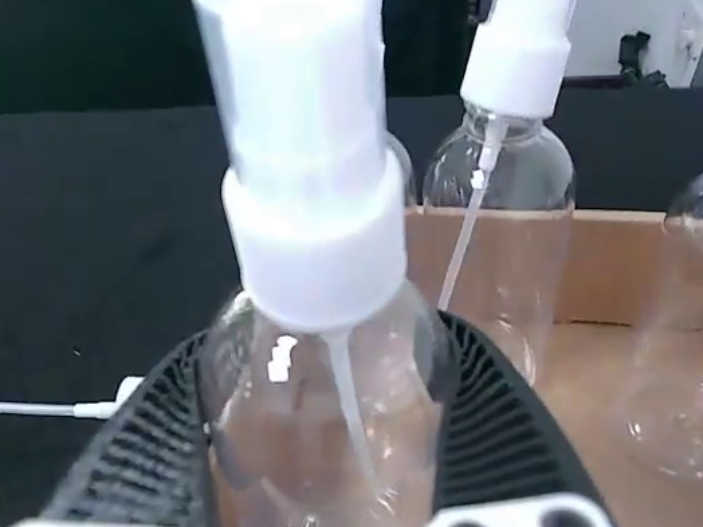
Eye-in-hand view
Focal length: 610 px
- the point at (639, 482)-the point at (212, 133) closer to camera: the point at (639, 482)
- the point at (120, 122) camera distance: 39.8 cm
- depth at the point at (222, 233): 29.9 cm
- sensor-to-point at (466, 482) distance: 9.0 cm
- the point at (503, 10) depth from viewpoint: 14.2 cm
